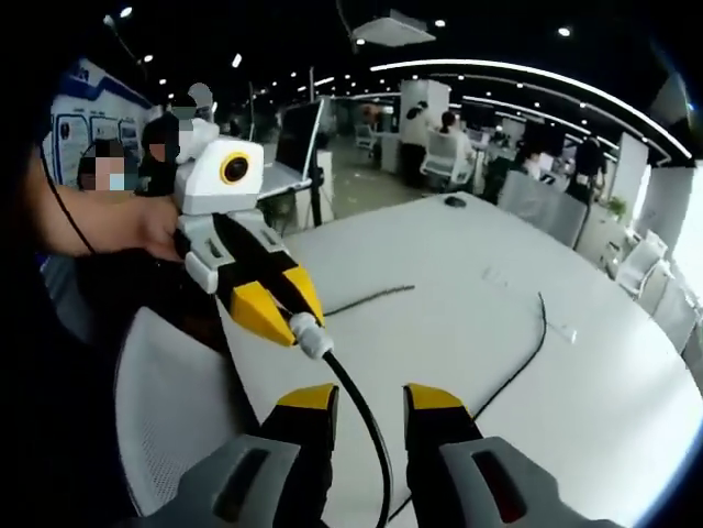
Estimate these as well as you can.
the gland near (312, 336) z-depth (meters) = 0.14
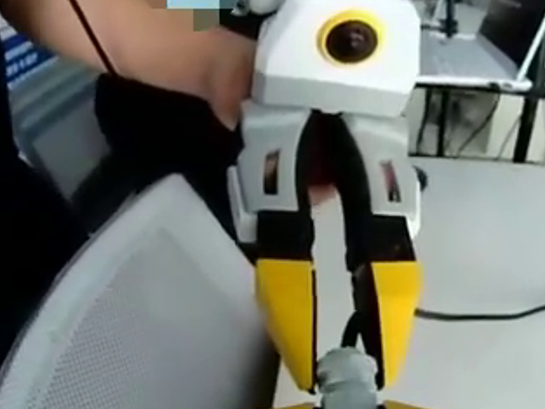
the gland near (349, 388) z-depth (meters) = 0.11
